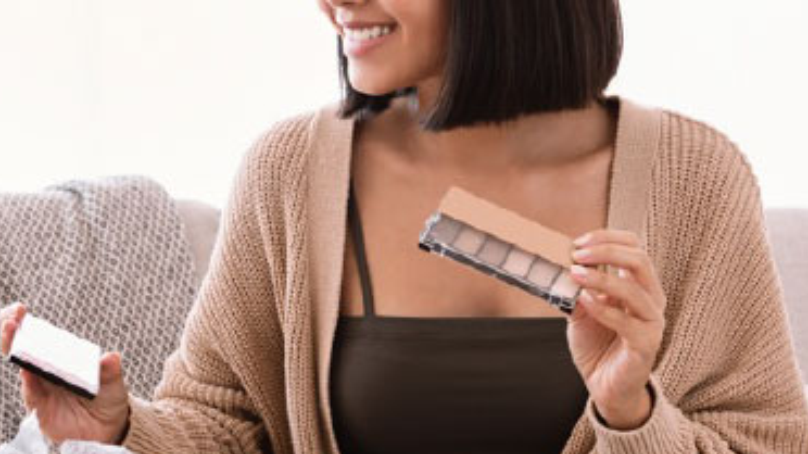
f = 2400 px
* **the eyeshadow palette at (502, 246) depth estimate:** 2.10m
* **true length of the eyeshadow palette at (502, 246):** 0.14m
